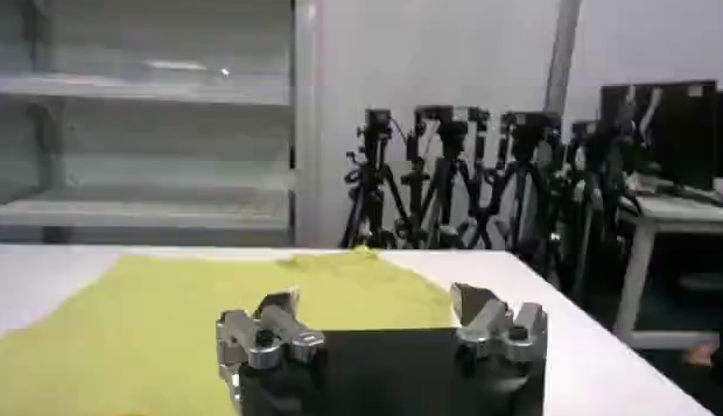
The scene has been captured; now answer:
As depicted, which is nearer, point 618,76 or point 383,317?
point 383,317

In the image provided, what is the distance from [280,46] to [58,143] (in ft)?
2.922

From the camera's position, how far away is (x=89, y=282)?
56.7 cm

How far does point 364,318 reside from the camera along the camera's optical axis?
49.8 cm

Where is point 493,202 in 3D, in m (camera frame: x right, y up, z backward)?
(0.511, 0.022, -1.478)

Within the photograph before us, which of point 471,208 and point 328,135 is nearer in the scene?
point 471,208

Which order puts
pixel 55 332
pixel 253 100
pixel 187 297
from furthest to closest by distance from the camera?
1. pixel 253 100
2. pixel 187 297
3. pixel 55 332

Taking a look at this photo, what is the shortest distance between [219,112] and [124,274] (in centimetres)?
98.1

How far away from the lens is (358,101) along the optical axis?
5.445 feet

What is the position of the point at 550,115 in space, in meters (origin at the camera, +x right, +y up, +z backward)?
(0.597, 0.289, -1.203)

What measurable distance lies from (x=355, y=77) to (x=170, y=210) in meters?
0.906

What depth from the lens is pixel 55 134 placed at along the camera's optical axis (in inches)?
56.09

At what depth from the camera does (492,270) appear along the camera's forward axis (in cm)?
67.2

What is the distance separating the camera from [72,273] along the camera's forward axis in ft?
1.959

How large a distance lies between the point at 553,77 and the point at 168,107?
160.5cm

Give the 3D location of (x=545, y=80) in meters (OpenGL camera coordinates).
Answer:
(0.828, 0.571, -1.722)

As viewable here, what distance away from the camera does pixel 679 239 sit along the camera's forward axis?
1.364 meters

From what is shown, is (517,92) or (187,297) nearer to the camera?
(187,297)

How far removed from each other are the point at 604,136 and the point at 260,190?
1245 millimetres

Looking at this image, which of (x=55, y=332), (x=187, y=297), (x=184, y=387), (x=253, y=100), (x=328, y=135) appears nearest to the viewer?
(x=184, y=387)

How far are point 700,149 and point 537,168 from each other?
522 mm

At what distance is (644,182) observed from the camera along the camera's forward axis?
156.5 cm

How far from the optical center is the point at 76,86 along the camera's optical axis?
1.061 metres
